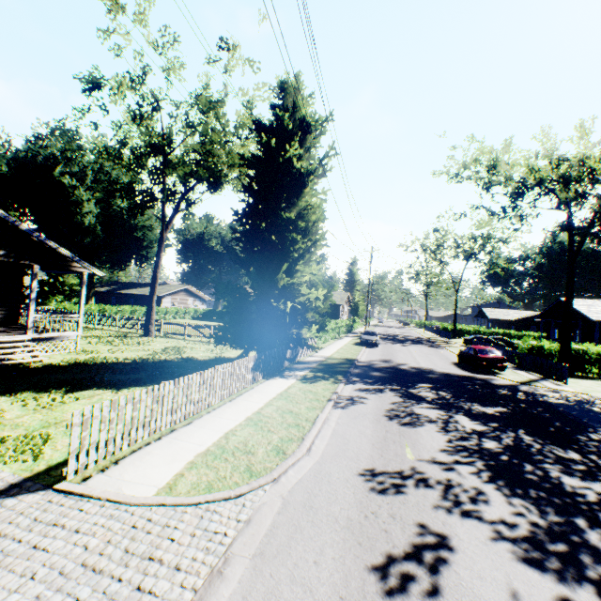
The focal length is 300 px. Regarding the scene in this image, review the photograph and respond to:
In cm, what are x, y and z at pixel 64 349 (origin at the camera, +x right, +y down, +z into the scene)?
(-1319, 275, 1678)

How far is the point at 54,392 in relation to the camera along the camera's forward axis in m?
9.91

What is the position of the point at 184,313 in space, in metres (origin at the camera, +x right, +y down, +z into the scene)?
(-18.85, 2.06, 48.84)

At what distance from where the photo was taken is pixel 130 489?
5.16 meters

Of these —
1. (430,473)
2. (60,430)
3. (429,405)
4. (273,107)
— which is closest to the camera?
(430,473)

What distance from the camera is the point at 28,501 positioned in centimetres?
481

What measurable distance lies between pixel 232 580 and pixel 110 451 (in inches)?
153

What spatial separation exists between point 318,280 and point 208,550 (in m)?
13.6

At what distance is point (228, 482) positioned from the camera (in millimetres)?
5598

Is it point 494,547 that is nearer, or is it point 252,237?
point 494,547

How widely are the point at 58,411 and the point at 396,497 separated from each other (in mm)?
9044

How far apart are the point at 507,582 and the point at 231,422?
21.2 ft

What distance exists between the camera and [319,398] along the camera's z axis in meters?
11.3

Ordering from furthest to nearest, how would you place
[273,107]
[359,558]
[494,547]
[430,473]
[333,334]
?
[333,334] > [273,107] > [430,473] > [494,547] > [359,558]

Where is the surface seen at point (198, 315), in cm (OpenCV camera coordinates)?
(-1750, 266, 5162)

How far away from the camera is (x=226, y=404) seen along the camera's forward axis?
9.87 metres

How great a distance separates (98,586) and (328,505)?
337 centimetres

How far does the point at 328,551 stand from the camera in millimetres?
4277

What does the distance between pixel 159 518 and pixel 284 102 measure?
18.4 meters

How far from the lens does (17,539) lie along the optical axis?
4055 mm

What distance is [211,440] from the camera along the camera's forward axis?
283 inches

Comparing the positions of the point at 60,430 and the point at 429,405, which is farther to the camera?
the point at 429,405
